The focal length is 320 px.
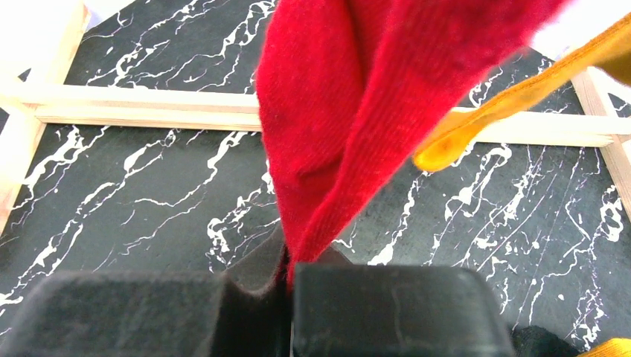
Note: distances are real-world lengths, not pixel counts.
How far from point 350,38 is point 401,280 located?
57 millimetres

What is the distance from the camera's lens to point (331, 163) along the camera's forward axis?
8.2 centimetres

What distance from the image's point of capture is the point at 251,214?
0.941 ft

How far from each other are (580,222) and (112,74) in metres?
0.501

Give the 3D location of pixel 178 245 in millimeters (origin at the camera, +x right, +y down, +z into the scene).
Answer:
(-115, 53, 269)

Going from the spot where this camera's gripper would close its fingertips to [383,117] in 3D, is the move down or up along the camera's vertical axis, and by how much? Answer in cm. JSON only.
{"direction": "up", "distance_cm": 3.1}

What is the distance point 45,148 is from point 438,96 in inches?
13.68

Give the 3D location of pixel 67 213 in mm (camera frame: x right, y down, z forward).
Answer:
(-208, 27, 267)

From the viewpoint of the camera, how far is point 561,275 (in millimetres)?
301

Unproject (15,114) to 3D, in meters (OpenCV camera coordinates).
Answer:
(-0.253, -0.057, 0.269)

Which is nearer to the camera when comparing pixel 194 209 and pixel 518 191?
pixel 194 209

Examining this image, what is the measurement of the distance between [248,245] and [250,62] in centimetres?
20.2

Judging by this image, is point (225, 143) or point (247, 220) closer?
point (247, 220)

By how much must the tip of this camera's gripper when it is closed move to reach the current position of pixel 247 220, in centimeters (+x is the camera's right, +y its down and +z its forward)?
(-5.3, 1.6, 13.5)

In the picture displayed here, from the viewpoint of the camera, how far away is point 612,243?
0.322m

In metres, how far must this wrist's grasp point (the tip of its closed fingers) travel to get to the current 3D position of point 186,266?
0.159

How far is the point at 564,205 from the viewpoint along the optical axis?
0.332 meters

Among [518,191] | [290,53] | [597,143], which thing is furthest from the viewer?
[597,143]

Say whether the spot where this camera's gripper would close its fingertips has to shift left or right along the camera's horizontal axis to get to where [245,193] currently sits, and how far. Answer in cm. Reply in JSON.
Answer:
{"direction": "left", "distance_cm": 5.7}

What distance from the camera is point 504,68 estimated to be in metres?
0.399

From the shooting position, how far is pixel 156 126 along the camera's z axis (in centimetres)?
30.2

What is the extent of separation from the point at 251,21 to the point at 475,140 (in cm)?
28.8

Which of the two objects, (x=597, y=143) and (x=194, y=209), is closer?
(x=194, y=209)

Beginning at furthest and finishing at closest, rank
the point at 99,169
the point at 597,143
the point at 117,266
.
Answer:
1. the point at 597,143
2. the point at 99,169
3. the point at 117,266

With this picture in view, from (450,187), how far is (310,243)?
275 millimetres

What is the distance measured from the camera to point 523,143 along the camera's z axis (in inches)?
14.03

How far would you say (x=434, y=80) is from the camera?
0.062 meters
